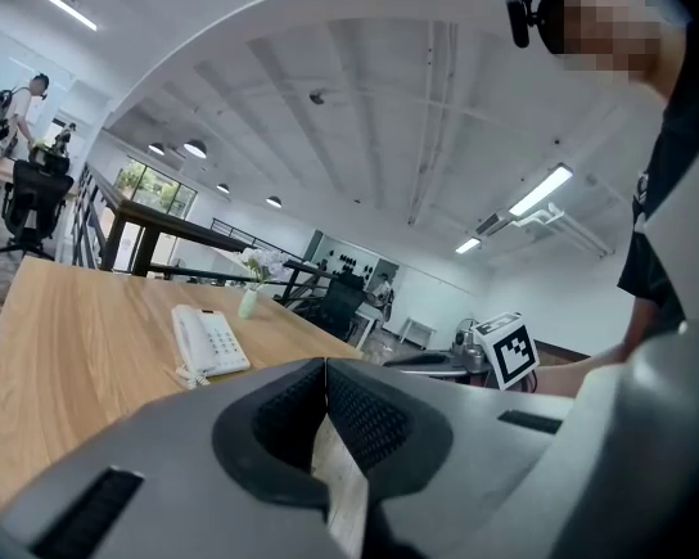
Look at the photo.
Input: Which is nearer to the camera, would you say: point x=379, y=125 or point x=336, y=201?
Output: Point x=379, y=125.
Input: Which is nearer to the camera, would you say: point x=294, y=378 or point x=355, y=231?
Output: Point x=294, y=378.
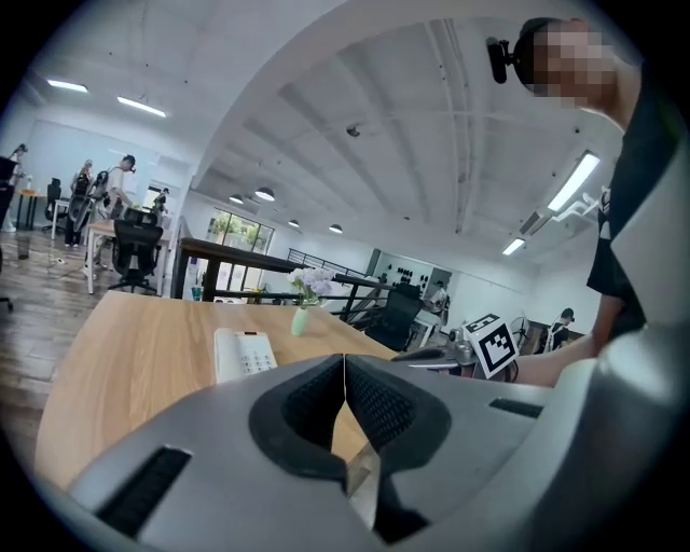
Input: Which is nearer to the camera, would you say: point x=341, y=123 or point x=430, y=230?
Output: Point x=341, y=123.
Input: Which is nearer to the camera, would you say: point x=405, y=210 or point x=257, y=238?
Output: Point x=405, y=210.
